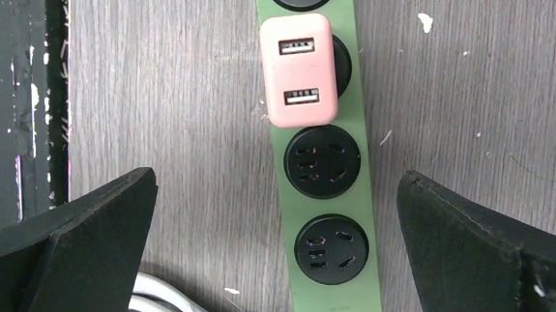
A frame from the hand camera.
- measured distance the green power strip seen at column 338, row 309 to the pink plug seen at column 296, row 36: 141mm
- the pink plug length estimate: 39mm
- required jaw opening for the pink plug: 25mm
